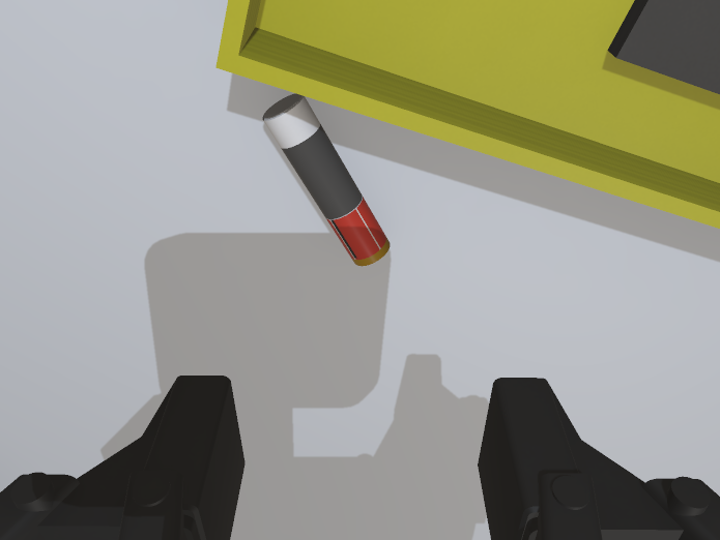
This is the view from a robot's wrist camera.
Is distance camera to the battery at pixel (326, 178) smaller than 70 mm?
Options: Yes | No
No
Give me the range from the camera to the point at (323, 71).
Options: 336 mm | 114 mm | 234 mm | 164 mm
114 mm
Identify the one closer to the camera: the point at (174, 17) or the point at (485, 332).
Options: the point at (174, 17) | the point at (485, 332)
the point at (174, 17)
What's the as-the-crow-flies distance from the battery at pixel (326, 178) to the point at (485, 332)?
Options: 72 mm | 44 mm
72 mm
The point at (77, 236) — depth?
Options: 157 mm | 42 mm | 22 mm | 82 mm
157 mm
